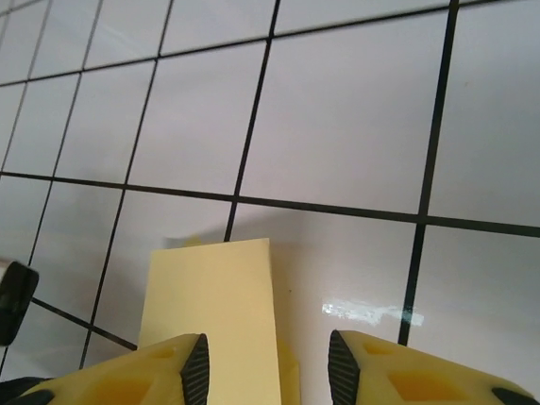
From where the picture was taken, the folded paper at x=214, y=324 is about 18.1 centimeters away.
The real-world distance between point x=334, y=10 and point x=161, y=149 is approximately 13.7 centimeters.
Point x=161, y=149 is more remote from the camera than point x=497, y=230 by 10.9 centimeters.
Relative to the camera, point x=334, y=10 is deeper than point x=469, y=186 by 5.4 centimeters.
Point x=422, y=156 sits 16.6 centimeters from the camera.
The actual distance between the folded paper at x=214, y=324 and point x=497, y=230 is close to 13.0 centimeters.
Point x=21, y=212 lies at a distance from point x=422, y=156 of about 34.0 centimeters.
